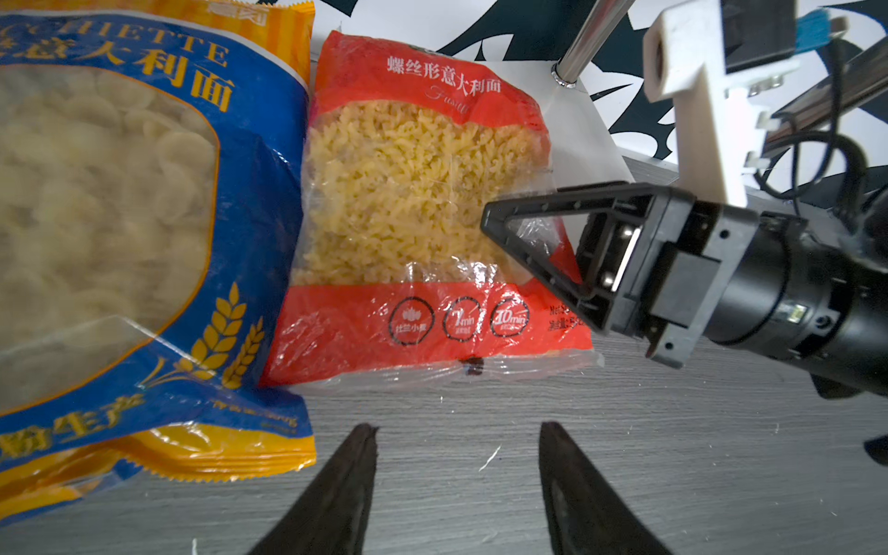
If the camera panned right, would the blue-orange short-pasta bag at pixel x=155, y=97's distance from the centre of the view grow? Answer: Yes.
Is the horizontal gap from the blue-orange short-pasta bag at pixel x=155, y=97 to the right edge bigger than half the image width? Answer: Yes.
